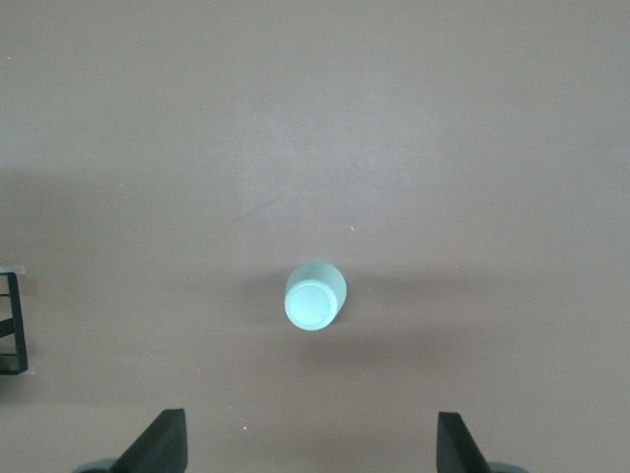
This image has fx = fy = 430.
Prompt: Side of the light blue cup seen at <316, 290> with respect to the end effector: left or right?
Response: The light blue cup seen at <316, 290> is positioned to the gripper's left.

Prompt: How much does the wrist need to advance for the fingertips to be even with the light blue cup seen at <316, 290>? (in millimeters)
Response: In the gripper's forward direction, the gap from the tips to the light blue cup seen at <316, 290> measures 289 mm.

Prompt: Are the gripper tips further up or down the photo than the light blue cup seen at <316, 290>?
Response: The gripper tips are further down in the photo.

